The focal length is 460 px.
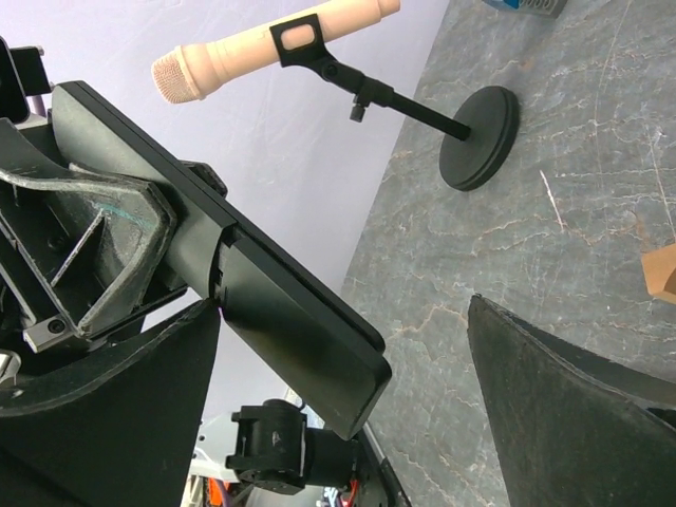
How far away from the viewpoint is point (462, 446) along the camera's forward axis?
1.289 feet

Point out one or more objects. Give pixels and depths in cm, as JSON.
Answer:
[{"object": "remote", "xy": [260, 286], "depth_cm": 12.8}]

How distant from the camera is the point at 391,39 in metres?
0.71

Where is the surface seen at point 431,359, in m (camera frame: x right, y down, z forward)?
(0.097, 0.110, 0.469)

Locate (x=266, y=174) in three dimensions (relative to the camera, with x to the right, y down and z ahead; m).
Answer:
(-0.112, -0.124, 0.724)

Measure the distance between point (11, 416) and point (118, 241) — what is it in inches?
4.25

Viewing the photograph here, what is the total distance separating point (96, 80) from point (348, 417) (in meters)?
0.67

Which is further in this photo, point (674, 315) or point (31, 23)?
point (31, 23)

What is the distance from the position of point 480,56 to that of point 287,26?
0.26m

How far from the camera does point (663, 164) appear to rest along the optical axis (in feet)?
0.95

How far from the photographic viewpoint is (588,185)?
34.3cm

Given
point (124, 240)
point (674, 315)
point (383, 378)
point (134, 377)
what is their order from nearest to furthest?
1. point (134, 377)
2. point (383, 378)
3. point (124, 240)
4. point (674, 315)

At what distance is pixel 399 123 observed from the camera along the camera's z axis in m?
0.75

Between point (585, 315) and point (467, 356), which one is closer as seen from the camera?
point (585, 315)

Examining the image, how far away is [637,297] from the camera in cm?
28.3

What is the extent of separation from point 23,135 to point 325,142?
0.57 m

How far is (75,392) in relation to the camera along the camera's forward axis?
0.07 metres

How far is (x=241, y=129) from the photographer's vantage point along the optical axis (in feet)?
2.29
